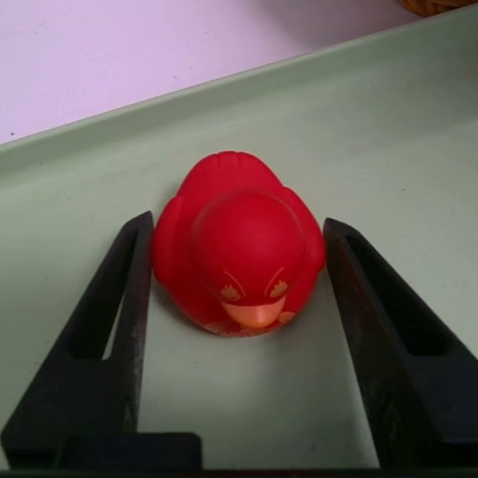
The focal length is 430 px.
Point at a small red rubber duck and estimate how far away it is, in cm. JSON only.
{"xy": [238, 234], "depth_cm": 10.1}
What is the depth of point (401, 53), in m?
0.172
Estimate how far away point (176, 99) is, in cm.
15.4
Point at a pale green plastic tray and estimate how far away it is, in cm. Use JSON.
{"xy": [441, 130], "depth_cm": 15.6}
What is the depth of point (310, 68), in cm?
16.4
